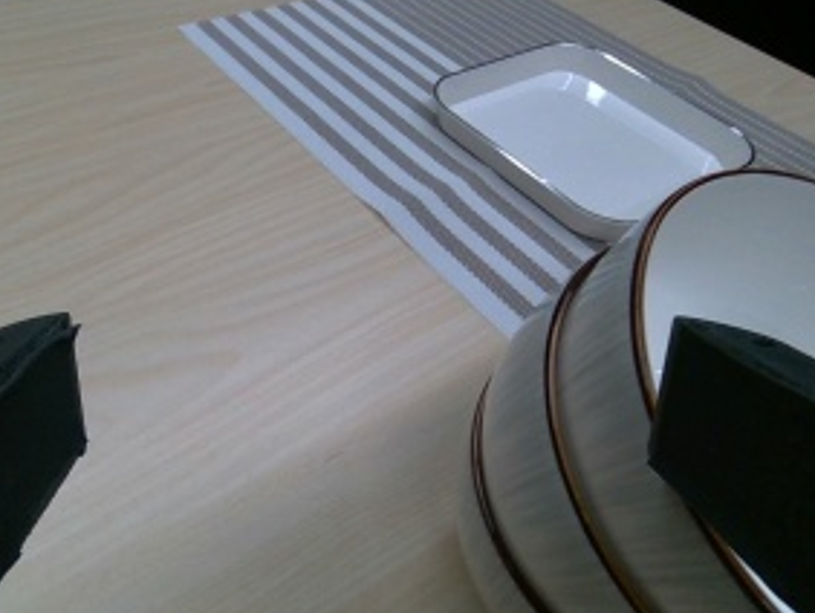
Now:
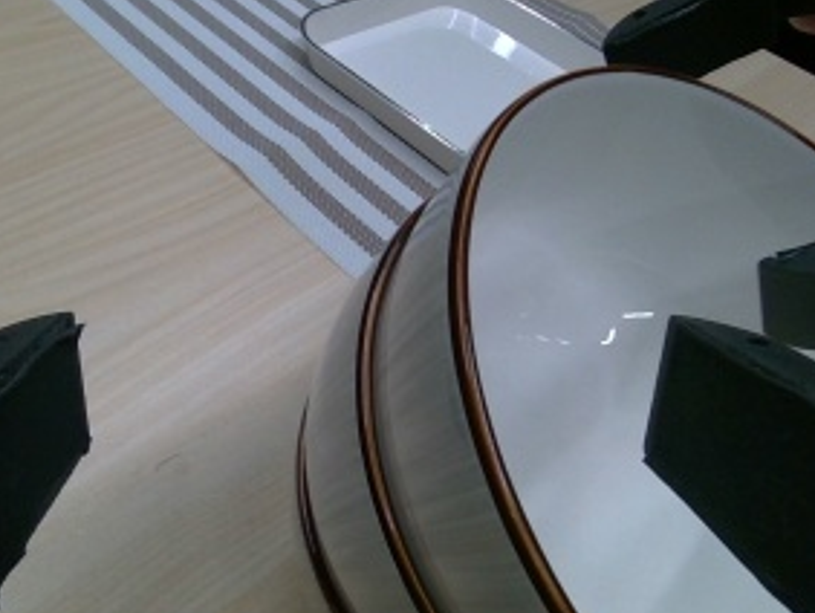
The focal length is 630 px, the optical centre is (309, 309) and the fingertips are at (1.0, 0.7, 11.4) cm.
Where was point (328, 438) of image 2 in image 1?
[512, 431]
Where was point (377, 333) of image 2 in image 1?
[559, 357]
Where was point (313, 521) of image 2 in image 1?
[488, 498]
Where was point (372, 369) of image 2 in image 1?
[557, 381]
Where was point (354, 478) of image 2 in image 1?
[538, 458]
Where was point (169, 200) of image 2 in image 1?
[324, 241]
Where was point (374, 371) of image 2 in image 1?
[558, 383]
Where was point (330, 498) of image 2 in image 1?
[511, 477]
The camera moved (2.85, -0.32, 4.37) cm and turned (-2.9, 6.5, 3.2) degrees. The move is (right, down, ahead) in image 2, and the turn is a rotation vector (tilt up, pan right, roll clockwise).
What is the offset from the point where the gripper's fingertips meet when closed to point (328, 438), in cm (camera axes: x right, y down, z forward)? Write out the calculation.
In image 1: (512, 431)
Lens distortion: small
With the camera's turn undone = (512, 431) rotated by (2.9, -6.5, -3.2) degrees = (440, 386)
Shift in x = 440 - 328 = 112 px
Pixels from centre = 440 - 309 = 131 px
Depth = (focal length * move right - pixels from centre * move ahead) / shift = (630 * 2.85 - 131 * 4.37) / 112 = (1795.5 - 572.47) / 112 = 1223.03 / 112 = 10.9 cm
Right of the camera = (x - centre x) * depth / focal length = (328 - 309) * 10.9 / 630 = 0.3 cm
Down from the camera = (y - centre y) * depth / focal length = (438 - 309) * 10.9 / 630 = 2.2 cm
From the fingertips = (right, down, depth) - fingertips = (0.3, 2.2, 10.9) - (1.0, 0.7, 11.4) = (-0.7, 1.5, -0.5) cm
Would the fingertips close on that exact spot? maybe
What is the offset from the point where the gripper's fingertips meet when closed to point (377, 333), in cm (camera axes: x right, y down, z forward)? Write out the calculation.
In image 1: (559, 357)
Lens distortion: small
With the camera's turn undone = (559, 357) rotated by (2.9, -6.5, -3.2) degrees = (480, 312)
Shift in x = 480 - 377 = 103 px
Pixels from centre = 480 - 309 = 171 px
Depth = (focal length * move right - pixels from centre * move ahead) / shift = (630 * 2.85 - 171 * 4.37) / 103 = (1795.5 - 747.27) / 103 = 1048.23 / 103 = 10.2 cm
Right of the camera = (x - centre x) * depth / focal length = (377 - 309) * 10.2 / 630 = 1.1 cm
Down from the camera = (y - centre y) * depth / focal length = (333 - 309) * 10.2 / 630 = 0.4 cm
From the fingertips = (right, down, depth) - fingertips = (1.1, 0.4, 10.2) - (1.0, 0.7, 11.4) = (0.1, -0.3, -1.2) cm
Would the fingertips close on that exact spot? yes
